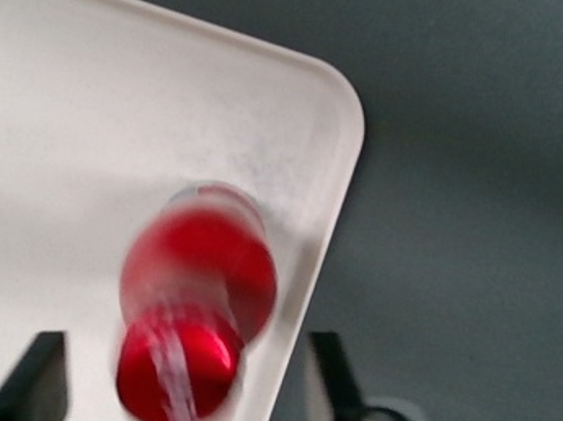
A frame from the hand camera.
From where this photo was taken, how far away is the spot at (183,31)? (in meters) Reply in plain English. The camera is separated from the spot at (183,31) by 0.302 m.
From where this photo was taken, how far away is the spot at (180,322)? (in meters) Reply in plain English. The camera is separated from the spot at (180,322) by 0.140 m.
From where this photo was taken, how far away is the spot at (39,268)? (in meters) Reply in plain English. The camera is separated from the spot at (39,268) by 0.309 m.
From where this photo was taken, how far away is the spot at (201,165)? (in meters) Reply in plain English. The camera is separated from the spot at (201,165) by 0.311 m.
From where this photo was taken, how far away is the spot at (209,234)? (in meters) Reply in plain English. The camera is separated from the spot at (209,234) by 0.207 m.
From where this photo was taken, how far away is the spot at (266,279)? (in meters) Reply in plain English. The camera is separated from the spot at (266,279) by 0.219 m.
